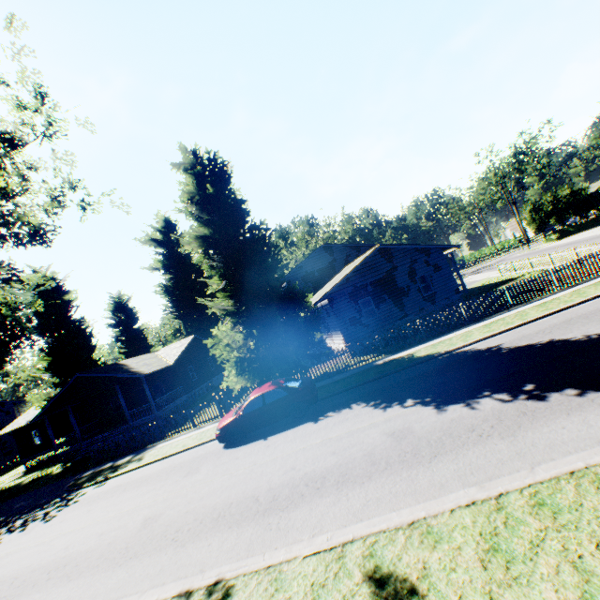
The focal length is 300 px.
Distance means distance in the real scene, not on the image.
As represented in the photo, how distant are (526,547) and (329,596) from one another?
2.80 meters

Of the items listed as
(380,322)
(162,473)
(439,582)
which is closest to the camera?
(439,582)

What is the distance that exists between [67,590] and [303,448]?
6698mm

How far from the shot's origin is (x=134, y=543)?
8258mm

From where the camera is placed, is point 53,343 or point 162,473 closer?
point 162,473

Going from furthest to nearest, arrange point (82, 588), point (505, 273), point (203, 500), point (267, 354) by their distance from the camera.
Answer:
point (505, 273) > point (267, 354) > point (203, 500) > point (82, 588)

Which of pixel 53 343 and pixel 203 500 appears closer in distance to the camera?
pixel 203 500

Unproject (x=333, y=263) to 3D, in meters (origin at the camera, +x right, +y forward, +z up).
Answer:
(3.55, 32.03, 3.85)

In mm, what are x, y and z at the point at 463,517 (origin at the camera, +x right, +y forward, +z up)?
(2603, 4773, -3468)

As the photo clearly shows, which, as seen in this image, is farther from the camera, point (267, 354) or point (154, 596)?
point (267, 354)

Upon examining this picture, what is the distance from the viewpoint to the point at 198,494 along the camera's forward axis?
9617 millimetres

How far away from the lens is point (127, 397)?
30859mm

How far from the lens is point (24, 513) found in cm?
1548

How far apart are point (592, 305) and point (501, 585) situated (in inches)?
514

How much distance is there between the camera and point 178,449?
50.3ft

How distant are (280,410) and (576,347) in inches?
414

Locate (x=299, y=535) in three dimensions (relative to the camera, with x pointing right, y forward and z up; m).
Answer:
(-0.01, 6.02, -4.73)

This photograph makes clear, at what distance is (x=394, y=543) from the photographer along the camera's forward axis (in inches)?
190

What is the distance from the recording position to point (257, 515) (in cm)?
726

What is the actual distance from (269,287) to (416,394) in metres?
10.00

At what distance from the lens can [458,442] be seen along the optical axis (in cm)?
691

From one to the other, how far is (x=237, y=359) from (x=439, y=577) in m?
13.4

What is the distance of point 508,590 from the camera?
3.57 meters
